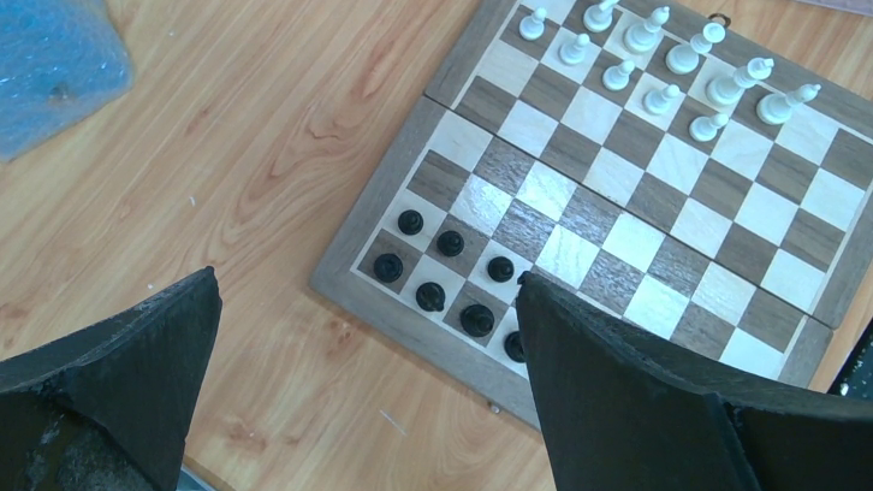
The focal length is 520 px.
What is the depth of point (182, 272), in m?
0.35
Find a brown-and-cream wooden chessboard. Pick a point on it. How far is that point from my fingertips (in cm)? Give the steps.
Where the fingertips would meet: pixel (367, 283), depth ≈ 14.9 cm
Brown-and-cream wooden chessboard: pixel (705, 235), depth ≈ 32.0 cm
Forward = object depth - fingertip depth = 32.0 - 14.9 = 17.1 cm
Right of the fingertips ≈ 20.8 cm
Down from the fingertips ≈ -0.9 cm
Straight-line distance = √(forward² + right² + down²) = √(17.1² + 20.8² + (-0.9)²) = 26.9 cm
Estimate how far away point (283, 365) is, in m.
0.34
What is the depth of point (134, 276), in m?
0.35
